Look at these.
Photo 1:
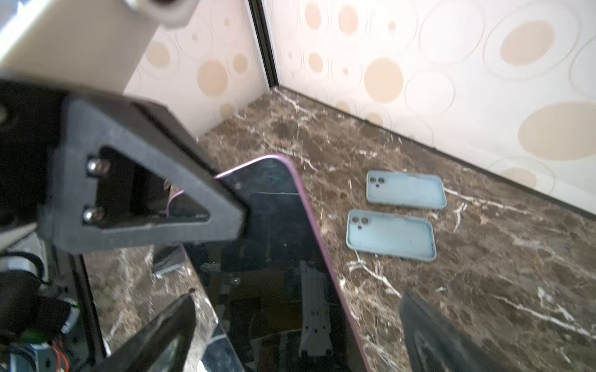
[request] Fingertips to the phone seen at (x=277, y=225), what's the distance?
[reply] 1.3 in
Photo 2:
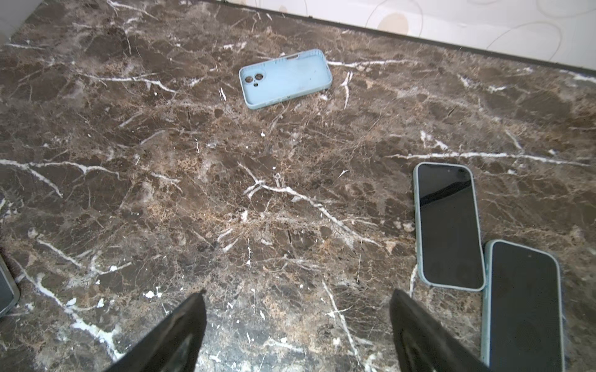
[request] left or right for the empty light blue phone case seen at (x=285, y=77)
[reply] Left
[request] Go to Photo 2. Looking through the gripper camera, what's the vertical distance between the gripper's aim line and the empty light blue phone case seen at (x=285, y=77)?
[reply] 3.1 in up
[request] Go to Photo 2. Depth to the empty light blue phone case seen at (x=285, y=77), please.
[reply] 14.0 in
